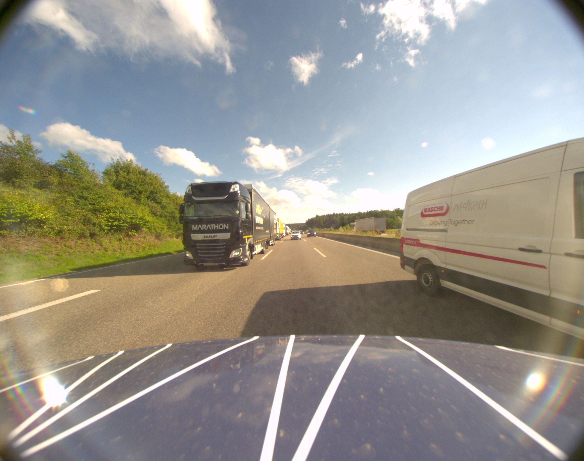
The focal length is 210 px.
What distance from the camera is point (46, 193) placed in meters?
16.7

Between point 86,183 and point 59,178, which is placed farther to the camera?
point 86,183

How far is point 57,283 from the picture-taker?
758 cm

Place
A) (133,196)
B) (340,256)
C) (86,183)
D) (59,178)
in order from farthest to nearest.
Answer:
(133,196), (86,183), (59,178), (340,256)

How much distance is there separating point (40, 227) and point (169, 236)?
1306 cm

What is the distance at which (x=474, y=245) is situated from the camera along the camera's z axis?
3413 millimetres

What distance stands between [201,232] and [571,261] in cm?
892

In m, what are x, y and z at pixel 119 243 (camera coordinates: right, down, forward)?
(-15.37, 0.93, 18.14)

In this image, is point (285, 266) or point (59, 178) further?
point (59, 178)

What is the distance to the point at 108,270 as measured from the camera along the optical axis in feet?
33.0

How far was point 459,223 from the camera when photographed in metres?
3.66

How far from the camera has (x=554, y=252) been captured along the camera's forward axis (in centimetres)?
231

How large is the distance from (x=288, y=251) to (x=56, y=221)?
1593 cm

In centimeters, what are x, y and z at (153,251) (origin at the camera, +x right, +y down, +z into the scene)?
(-1338, 184, 1972)

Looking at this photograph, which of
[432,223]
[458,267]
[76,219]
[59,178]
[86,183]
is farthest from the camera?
[86,183]

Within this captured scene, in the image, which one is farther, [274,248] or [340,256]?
[274,248]

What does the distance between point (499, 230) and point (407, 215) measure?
7.23 feet

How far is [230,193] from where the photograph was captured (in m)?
8.26

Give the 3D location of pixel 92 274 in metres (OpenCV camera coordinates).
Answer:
(-8.77, 1.84, 8.97)

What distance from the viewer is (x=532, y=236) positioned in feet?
8.27

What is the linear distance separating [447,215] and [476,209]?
0.58 metres

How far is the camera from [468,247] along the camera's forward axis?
11.3ft

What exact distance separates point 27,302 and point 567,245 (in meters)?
10.5
